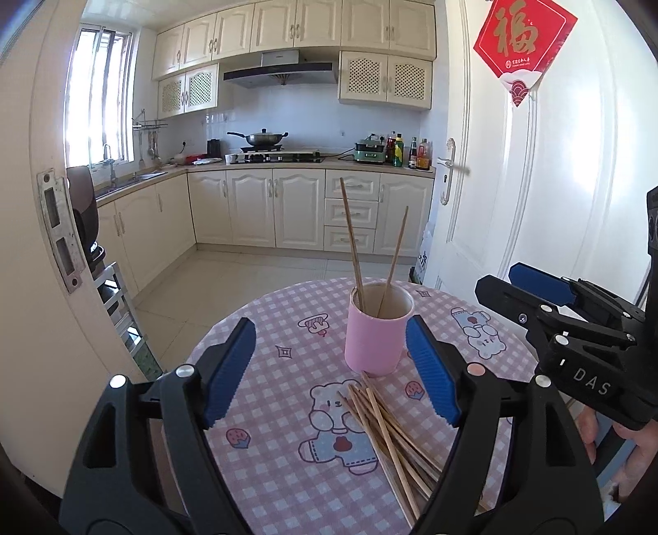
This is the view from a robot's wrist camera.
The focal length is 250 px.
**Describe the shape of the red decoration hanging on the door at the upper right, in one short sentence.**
It is a diamond shape with a pointed bottom corner.

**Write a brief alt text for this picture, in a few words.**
Robot gripper over chopsticks on a kitchen table

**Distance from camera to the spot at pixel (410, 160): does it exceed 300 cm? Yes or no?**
no

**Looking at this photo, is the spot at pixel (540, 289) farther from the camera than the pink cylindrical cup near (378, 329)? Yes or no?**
no

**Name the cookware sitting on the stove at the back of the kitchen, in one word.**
Pan

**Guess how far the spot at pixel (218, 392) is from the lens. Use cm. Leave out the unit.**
7.2

